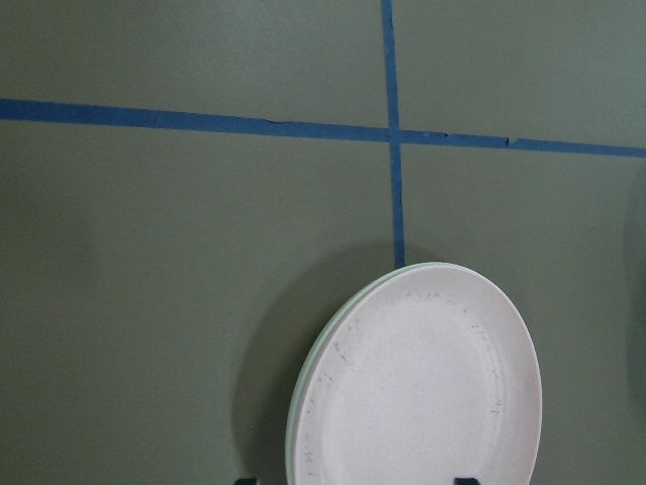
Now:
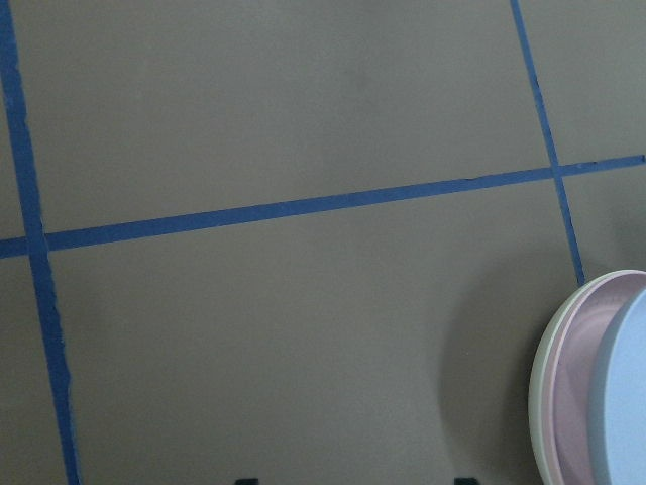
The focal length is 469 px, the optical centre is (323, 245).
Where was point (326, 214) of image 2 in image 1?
[36, 128]
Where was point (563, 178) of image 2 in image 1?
[402, 145]
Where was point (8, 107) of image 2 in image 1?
out of view
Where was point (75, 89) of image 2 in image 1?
out of view
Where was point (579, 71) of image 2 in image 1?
[450, 23]
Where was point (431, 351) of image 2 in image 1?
[172, 327]
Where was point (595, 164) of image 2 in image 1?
[446, 136]
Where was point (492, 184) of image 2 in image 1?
[302, 134]
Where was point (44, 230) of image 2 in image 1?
out of view
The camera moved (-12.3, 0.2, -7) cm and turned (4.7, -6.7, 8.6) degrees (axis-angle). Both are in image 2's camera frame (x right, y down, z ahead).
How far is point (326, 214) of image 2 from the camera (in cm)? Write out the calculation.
Same point in image 1: (36, 128)
Lens distortion: small
With the camera's turn undone = (36, 128) rotated by (-4.7, 6.7, -8.6) degrees = (99, 211)
Shift in x = 99 - 326 = -227 px
Pixels from centre = 99 - 323 = -224 px
Depth = (focal length * move right - pixels from centre * move ahead) / shift = (469 * (-12.3) - (-224) * (-7)) / (-227) = (-5768.7 - 1568) / (-227) = -7336.7 / (-227) = 32.3 cm
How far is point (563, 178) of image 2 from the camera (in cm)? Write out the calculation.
Same point in image 1: (402, 145)
Lens distortion: small
With the camera's turn undone = (402, 145) rotated by (-4.7, 6.7, -8.6) degrees = (445, 168)
Shift in x = 445 - 563 = -118 px
Pixels from centre = 445 - 323 = 122 px
Depth = (focal length * move right - pixels from centre * move ahead) / shift = (469 * (-12.3) - 122 * (-7)) / (-118) = (-5768.7 - (-854)) / (-118) = -4914.7 / (-118) = 41.6 cm
